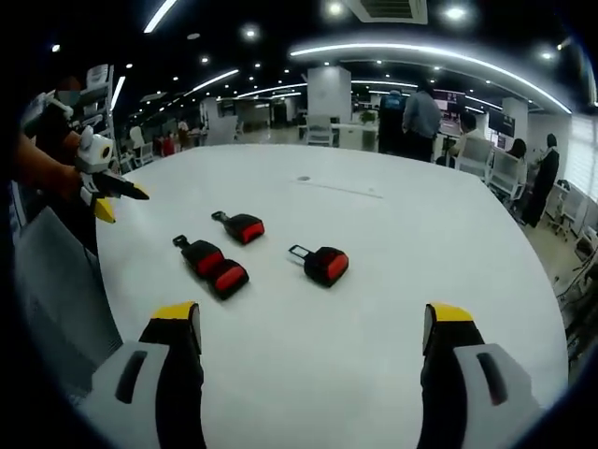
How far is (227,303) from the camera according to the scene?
0.776ft

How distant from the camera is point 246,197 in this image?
21.59 inches

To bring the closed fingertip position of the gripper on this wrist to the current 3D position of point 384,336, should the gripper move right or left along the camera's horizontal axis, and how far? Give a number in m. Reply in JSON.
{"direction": "right", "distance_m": 0.090}

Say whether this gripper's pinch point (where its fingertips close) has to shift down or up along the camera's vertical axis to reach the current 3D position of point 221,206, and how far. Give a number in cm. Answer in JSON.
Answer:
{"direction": "up", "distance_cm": 10.7}

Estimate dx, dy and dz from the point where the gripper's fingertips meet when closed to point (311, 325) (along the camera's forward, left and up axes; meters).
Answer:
(0.087, -0.005, -0.059)

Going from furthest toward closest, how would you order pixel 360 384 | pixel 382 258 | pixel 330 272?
pixel 382 258 → pixel 330 272 → pixel 360 384

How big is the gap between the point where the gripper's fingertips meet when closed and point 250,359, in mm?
113

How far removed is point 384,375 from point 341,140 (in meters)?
3.565

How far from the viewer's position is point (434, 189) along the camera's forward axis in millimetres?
639

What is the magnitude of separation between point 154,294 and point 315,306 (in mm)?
250

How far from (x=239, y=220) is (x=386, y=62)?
6.549 meters

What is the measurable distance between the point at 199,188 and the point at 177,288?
482 mm

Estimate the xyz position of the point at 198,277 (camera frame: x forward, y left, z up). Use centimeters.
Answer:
(27.1, 16.5, -8.5)

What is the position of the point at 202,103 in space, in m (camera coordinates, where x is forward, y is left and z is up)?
(4.896, 3.252, 3.828)

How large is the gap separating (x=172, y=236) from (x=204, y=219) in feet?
0.307

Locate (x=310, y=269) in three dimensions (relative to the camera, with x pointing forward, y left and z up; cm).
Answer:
(27.1, -1.0, -6.6)

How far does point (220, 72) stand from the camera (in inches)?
177.77

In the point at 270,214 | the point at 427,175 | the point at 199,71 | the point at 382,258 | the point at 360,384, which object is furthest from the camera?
the point at 199,71

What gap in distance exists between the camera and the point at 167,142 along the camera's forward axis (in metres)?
3.683

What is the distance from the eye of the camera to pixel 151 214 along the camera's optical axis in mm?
477

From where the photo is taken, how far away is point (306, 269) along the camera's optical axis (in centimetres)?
27.9

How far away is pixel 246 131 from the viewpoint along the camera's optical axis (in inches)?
195.27

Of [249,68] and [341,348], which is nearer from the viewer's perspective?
[341,348]

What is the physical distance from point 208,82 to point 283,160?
6.270 metres

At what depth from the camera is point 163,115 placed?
4465mm

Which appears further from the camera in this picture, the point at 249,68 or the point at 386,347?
the point at 249,68
